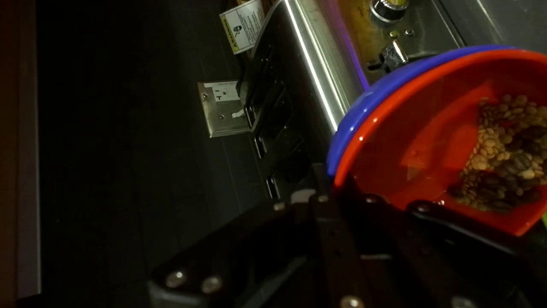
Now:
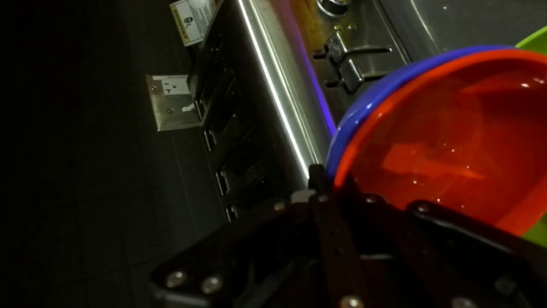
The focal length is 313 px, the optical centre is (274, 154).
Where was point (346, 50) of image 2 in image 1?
[404, 60]
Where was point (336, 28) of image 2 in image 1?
[392, 35]
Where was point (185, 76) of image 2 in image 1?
[234, 82]
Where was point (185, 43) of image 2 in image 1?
[234, 51]
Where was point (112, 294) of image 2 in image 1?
hidden
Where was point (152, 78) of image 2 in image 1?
[203, 85]
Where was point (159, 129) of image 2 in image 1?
[211, 135]
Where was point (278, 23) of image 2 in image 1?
[330, 34]
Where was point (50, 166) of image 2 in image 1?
[116, 174]
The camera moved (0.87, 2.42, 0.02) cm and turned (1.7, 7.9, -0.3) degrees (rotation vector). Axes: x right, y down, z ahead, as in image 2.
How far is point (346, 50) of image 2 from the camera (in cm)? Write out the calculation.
Same point in image 1: (404, 60)
Lens distortion: small
Without the rotation = (404, 60) rotated by (-1.7, -7.9, 0.3) degrees = (355, 75)
Parallax in y = 75 - 50 = 25 px
Pixels from centre = 75 - 154 = -79 px
Depth = (focal length · move down - pixels from centre · move ahead) / parallax = (313 · 2.42 - (-79) · 0.02) / 25 = (757.46 - (-1.58)) / 25 = 759.04 / 25 = 30.4 cm
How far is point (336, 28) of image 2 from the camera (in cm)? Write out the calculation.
Same point in image 1: (392, 35)
Lens distortion: small
Without the rotation = (392, 35) rotated by (-1.7, -7.9, 0.3) degrees = (344, 51)
Parallax in y = 51 - 28 = 23 px
Pixels from centre = 51 - 154 = -103 px
Depth = (focal length · move down - pixels from centre · move ahead) / parallax = (313 · 2.42 - (-103) · 0.02) / 23 = (757.46 - (-2.06)) / 23 = 759.52 / 23 = 33.0 cm
